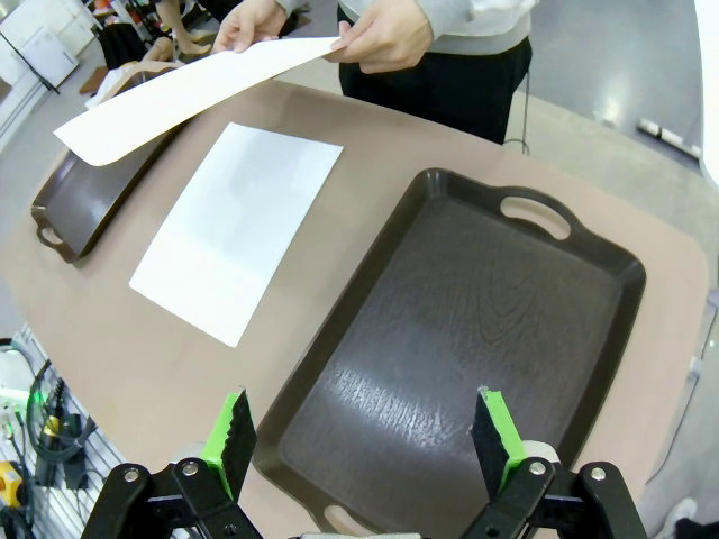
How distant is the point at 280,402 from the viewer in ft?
1.309

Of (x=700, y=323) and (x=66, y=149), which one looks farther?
(x=66, y=149)

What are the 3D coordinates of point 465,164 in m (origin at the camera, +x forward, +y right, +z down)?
(0.481, 0.130, -0.148)

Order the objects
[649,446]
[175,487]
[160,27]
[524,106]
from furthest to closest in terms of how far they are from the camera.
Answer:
[160,27]
[524,106]
[649,446]
[175,487]

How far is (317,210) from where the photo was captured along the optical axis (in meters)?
0.499

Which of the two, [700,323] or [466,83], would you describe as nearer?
[700,323]

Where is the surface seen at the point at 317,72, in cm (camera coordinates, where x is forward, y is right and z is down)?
(189.1, -23.2, -108.8)

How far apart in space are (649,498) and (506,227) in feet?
4.154

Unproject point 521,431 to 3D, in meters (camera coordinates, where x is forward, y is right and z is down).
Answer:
(0.357, 0.156, 0.146)

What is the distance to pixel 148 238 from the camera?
0.546m

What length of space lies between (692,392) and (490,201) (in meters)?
1.307

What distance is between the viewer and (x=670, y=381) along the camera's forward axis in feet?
1.121

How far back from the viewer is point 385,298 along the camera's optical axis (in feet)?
1.426

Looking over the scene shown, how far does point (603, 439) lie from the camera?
1.118 feet

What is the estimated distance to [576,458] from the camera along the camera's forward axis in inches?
12.30

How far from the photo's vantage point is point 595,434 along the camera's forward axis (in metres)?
0.345

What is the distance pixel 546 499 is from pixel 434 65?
0.646 m

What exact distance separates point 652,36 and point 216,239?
2.701m

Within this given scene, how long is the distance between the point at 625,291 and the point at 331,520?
38.8 cm

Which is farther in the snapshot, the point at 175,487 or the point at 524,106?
the point at 524,106

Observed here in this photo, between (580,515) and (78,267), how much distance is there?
726 mm

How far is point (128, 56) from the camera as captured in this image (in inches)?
90.18

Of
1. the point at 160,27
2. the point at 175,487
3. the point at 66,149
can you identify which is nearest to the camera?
the point at 175,487
